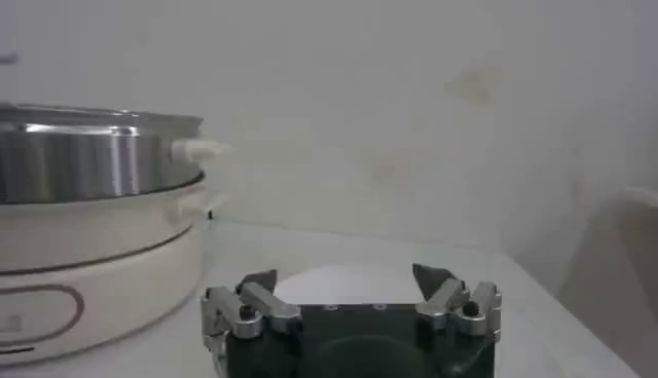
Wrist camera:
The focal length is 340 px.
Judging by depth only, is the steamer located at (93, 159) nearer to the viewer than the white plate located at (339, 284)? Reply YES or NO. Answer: YES.
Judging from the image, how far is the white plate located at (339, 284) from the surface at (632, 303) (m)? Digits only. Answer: 0.655
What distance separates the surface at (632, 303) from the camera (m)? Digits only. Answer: 0.678
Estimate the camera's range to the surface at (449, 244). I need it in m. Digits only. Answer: 0.691
